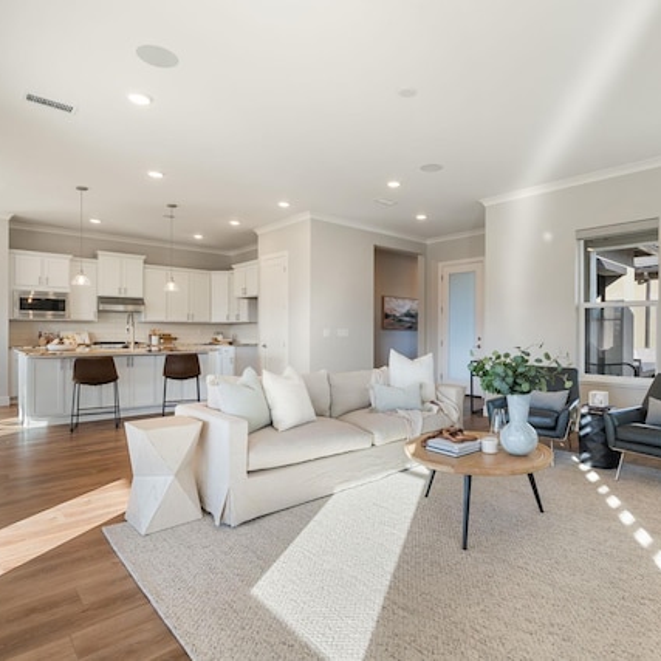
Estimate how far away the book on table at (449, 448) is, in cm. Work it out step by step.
Edges: (424, 445), (480, 449)
Real size ≈ 34.5 cm
Size in the image = √((480 − 424)² + (449 − 445)²) = 56 px
Focal length ≈ 450 px
Distance from the camera = focal length × real size / size in the image = 450 × 34.5 / 56 = 277.2 cm
